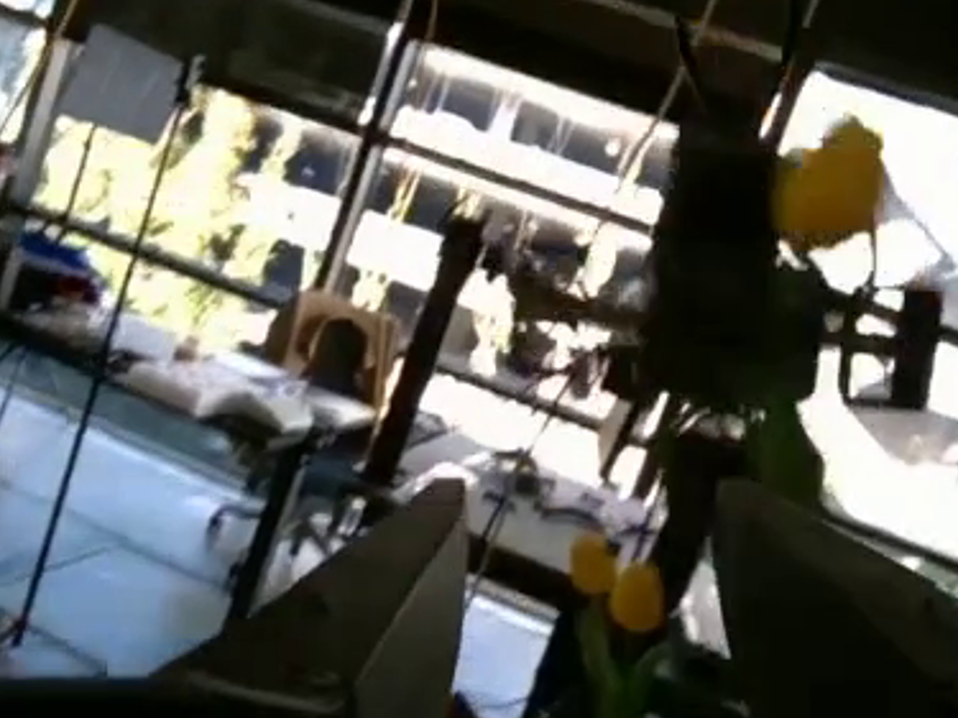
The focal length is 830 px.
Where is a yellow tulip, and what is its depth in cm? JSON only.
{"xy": [637, 594], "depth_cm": 63.1}
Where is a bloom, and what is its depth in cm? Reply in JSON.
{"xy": [831, 192], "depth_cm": 34.3}
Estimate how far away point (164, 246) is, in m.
3.689
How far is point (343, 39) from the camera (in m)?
3.458
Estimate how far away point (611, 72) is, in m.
3.302
